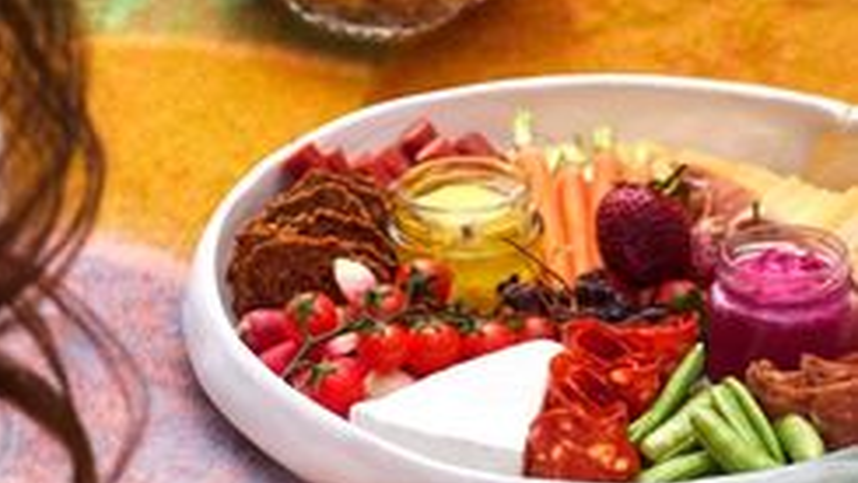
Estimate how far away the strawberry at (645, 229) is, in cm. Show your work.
Edges: (645, 181), (645, 291)
Actual span ~ 4.9 cm
Span in pixels = 291 - 181 = 110 px
Focal length ~ 5530 px
Depth = focal length * actual span / span in pixels = 5530 * 4.9 / 110 = 246.3 cm
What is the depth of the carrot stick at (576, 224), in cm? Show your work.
Edges: (571, 163), (571, 285)
Actual span ~ 5.5 cm
Span in pixels = 285 - 163 = 122 px
Depth = focal length * actual span / span in pixels = 5530 * 5.5 / 122 = 249.3 cm
